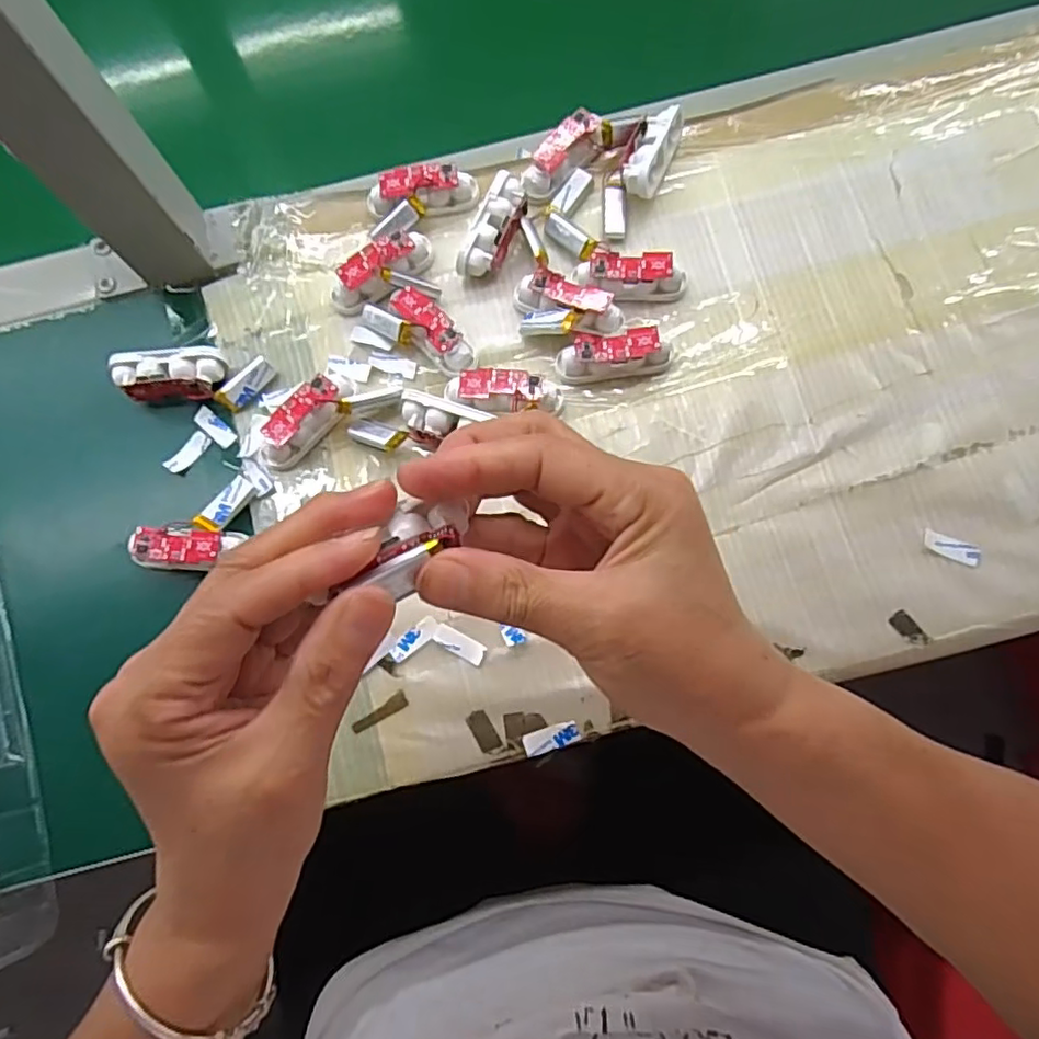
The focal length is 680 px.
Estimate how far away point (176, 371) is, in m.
0.36
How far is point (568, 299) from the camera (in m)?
0.36
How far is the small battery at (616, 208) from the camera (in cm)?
38.9
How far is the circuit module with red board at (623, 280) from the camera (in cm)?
37.5
